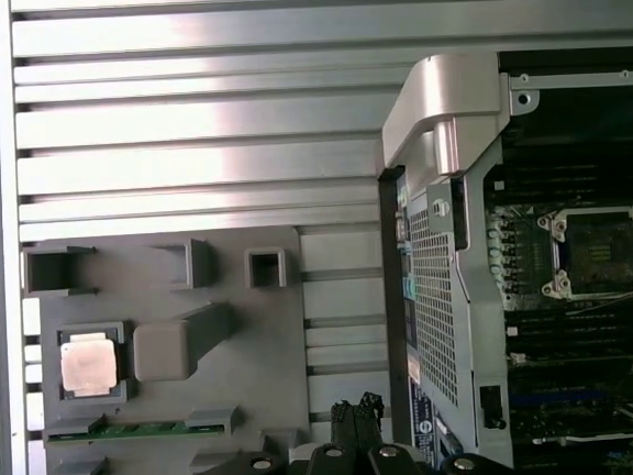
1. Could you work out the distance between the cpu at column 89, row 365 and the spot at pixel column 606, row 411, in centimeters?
roughly 39.4 cm
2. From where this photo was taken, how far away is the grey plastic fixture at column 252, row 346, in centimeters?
roughly 36.2 cm
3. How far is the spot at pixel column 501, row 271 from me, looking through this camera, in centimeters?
roughly 34.9 cm
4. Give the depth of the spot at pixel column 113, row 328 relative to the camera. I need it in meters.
roughly 0.350 m
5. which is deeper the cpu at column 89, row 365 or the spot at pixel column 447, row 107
the cpu at column 89, row 365
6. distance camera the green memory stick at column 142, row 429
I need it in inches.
roughly 13.5 in
